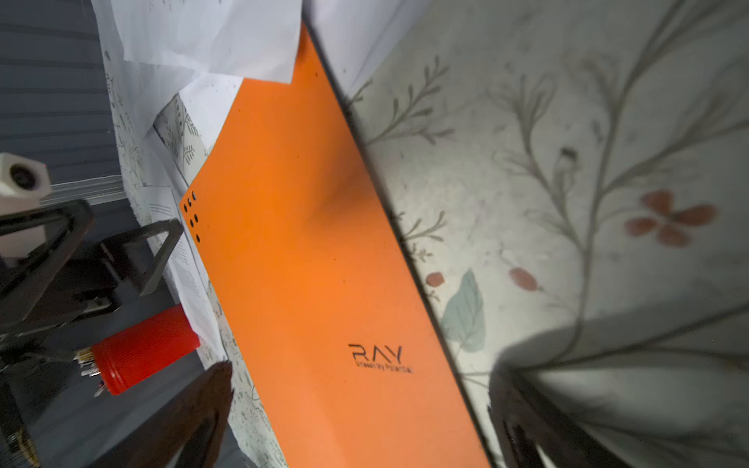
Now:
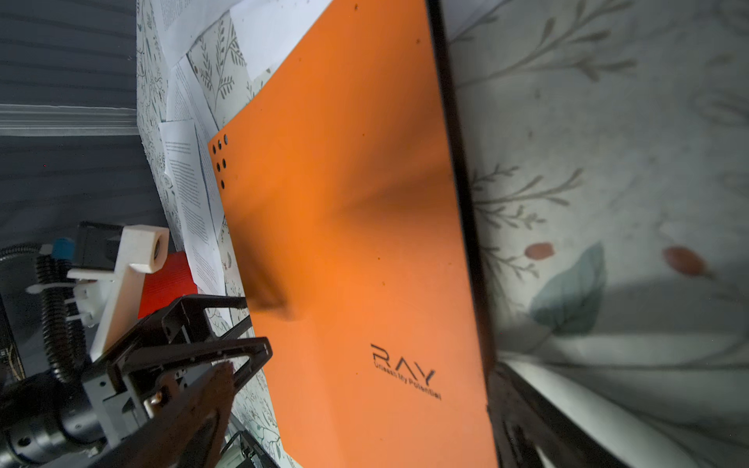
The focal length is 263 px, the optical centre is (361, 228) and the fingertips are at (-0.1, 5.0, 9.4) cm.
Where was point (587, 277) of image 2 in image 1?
[470, 298]
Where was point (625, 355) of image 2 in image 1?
[511, 360]
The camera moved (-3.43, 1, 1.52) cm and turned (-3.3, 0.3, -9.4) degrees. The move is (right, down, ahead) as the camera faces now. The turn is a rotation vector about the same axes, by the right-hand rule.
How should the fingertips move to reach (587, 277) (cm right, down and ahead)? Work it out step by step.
In image 1: (470, 298)
Lens distortion: small
Corrected for the turn = (470, 298) rotated by (3.3, -0.3, 9.4) degrees = (455, 298)
Parallax in x = 455 − 587 = -132 px
Pixels from centre = 455 − 361 = 94 px
Depth = (focal length × move right − pixels from centre × move ahead) / parallax = (263 × (-3.43) − 94 × 1.52) / (-132) = (-902.09 − 142.88) / (-132) = -1044.97 / (-132) = 7.9 cm
Right of the camera = (x − centre x) × depth / focal length = (587 − 361) × 7.9 / 263 = 6.8 cm
Down from the camera = (y − centre y) × depth / focal length = (277 − 228) × 7.9 / 263 = 1.5 cm
From the fingertips = (right, down, depth) − fingertips = (6.8, 1.5, 7.9) − (-0.1, 5.0, 9.4) = (6.9, -3.5, -1.5) cm
Between the fingers? no
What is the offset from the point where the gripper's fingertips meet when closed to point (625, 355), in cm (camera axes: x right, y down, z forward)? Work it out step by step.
In image 1: (511, 360)
Lens distortion: small
Corrected for the turn = (511, 360) rotated by (3.3, -0.3, 9.4) degrees = (483, 363)
Parallax in x = 483 − 625 = -142 px
Pixels from centre = 483 − 361 = 122 px
Depth = (focal length × move right − pixels from centre × move ahead) / parallax = (263 × (-3.43) − 122 × 1.52) / (-142) = (-902.09 − 185.44) / (-142) = -1087.53 / (-142) = 7.7 cm
Right of the camera ≈ 7.7 cm
Down from the camera ≈ 3.5 cm
From the fingertips = (right, down, depth) − fingertips = (7.7, 3.5, 7.7) − (-0.1, 5.0, 9.4) = (7.8, -1.5, -1.7) cm
Between the fingers? no
